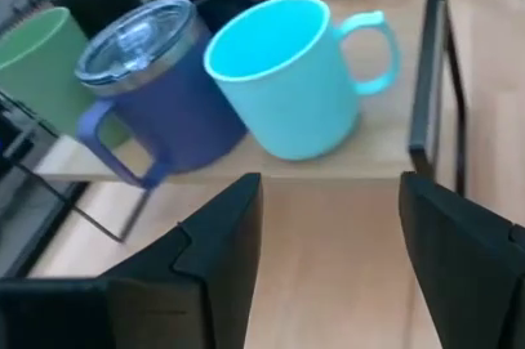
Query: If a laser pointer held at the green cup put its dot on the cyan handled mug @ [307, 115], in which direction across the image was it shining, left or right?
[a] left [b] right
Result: [b]
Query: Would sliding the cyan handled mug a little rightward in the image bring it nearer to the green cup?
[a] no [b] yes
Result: [a]
